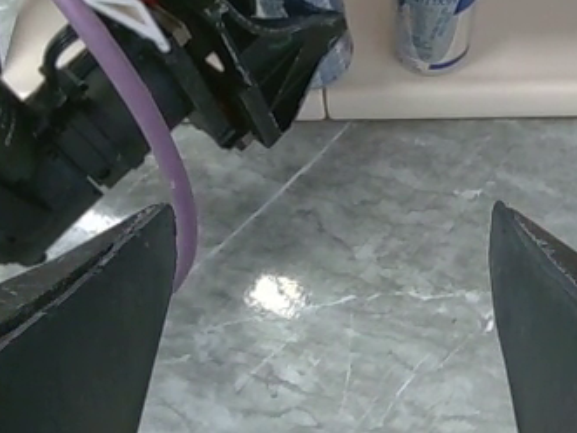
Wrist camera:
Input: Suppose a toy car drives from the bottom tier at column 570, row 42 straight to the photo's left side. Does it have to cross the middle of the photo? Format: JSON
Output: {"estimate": "yes"}
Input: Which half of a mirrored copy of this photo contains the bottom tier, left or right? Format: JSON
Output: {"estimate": "left"}
